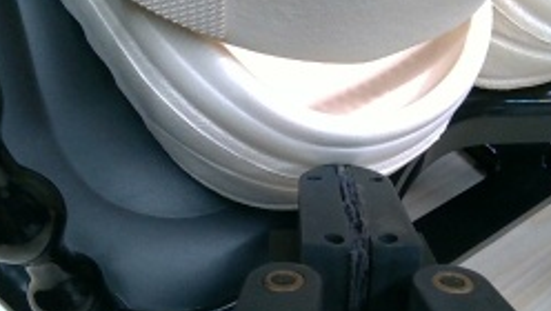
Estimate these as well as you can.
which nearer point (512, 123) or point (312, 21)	point (312, 21)
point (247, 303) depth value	66 mm
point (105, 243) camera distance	124 mm
